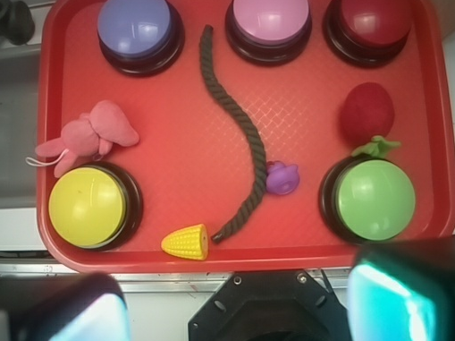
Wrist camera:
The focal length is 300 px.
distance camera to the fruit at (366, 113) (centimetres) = 26
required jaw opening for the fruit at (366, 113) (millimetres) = 49
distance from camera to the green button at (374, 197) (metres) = 0.25
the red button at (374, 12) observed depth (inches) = 10
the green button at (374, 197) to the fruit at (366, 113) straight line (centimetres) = 7
